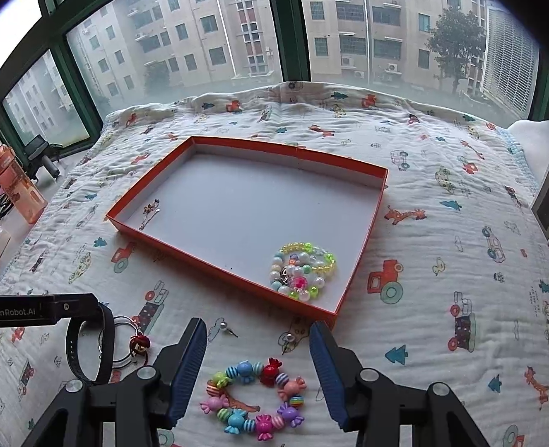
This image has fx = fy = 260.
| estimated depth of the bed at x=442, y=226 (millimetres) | 243 |
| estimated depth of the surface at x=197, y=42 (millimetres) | 448 |
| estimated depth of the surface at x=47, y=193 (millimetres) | 513 |
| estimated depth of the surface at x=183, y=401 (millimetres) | 68 |
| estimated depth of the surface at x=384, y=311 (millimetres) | 189 |
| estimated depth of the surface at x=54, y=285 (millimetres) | 249 |
